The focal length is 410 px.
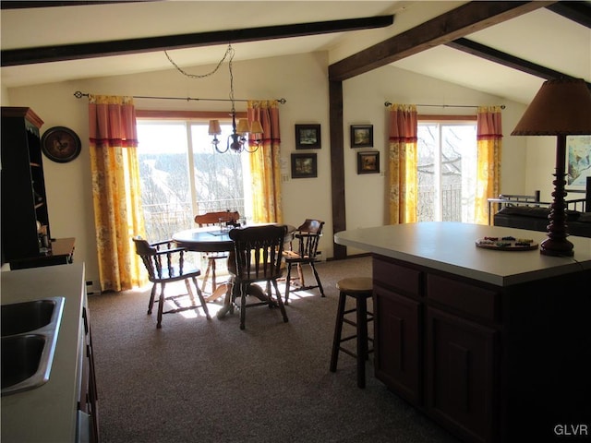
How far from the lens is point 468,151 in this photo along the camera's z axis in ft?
22.1

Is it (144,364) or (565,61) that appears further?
(565,61)

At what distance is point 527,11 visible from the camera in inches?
122

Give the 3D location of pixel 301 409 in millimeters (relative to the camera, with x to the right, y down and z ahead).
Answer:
(33, 1035, 2271)

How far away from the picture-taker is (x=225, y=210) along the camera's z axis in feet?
17.0

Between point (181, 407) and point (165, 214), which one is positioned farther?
point (165, 214)

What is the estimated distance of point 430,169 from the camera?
6.49 meters

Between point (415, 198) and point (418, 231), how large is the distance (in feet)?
12.3

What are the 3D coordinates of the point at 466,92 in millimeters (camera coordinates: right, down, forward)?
(2730, -2053, 6574)

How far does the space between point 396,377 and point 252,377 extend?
37.2 inches

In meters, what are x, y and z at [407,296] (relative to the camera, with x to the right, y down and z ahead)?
(0.56, 0.38, 2.06)

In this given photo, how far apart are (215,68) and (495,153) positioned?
456cm

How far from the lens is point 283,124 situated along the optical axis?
17.7 feet

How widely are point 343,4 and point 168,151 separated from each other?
2556 millimetres

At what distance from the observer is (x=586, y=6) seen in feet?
12.4

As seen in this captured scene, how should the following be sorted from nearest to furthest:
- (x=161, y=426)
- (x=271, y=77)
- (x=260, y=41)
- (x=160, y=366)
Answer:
1. (x=161, y=426)
2. (x=160, y=366)
3. (x=260, y=41)
4. (x=271, y=77)

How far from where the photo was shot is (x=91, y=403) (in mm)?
1661

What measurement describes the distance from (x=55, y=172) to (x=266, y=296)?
2661mm

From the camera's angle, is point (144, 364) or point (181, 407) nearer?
point (181, 407)

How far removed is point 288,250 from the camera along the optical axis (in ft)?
16.2

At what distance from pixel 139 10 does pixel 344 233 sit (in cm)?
208

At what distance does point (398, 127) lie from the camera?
5938 millimetres

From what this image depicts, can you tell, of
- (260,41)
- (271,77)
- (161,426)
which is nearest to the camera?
(161,426)
